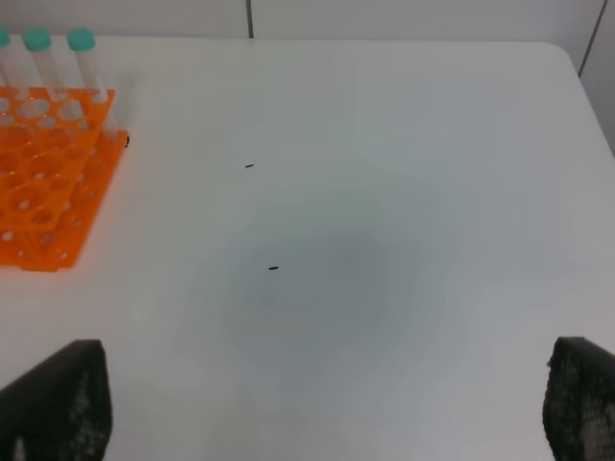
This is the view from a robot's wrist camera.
Compared with the spot at [375, 209], is the spot at [406, 420] farther from the camera? True or false?
=> False
Compared with the spot at [337, 415], is the spot at [296, 30] farther from the camera? True or false?
=> True
Compared with the spot at [149, 302], is the spot at [468, 114] farther from the camera? True or false?
=> True
Judging from the image, how far is the spot at [406, 420] from the spot at [337, 415] (mm)?
=> 46
